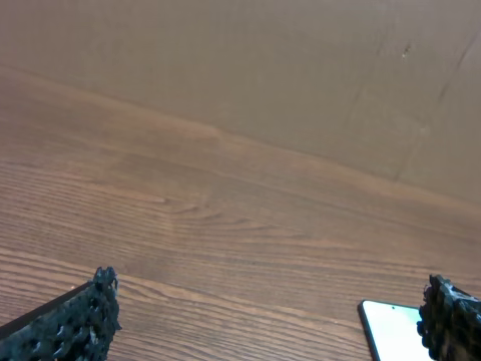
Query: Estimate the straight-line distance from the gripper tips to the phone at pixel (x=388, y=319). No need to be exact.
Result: Approximately 0.28 meters.
